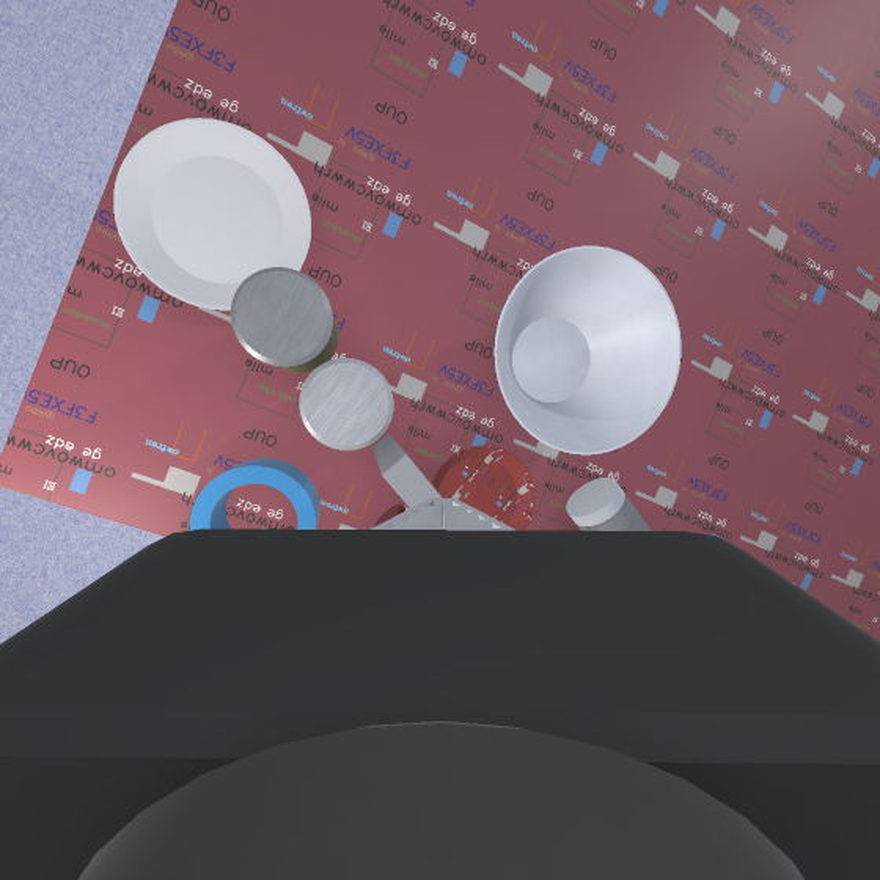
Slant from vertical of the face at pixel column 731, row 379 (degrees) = 90°
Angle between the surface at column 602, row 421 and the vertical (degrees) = 30°
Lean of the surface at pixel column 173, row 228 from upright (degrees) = 90°
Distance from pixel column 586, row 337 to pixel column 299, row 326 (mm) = 318 millimetres
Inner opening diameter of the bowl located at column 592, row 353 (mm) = 188 millimetres
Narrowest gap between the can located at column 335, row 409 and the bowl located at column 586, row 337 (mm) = 97 millimetres
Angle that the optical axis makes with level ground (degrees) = 77°
